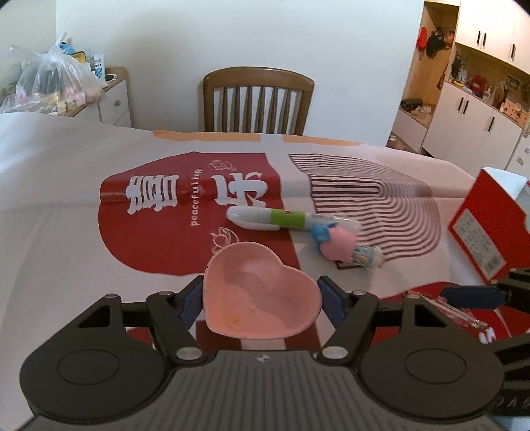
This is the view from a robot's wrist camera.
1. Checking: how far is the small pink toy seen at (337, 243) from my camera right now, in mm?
215
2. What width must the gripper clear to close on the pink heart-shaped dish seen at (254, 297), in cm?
6.4
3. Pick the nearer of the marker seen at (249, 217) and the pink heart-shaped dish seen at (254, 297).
pink heart-shaped dish
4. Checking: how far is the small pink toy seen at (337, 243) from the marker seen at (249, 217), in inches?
3.5
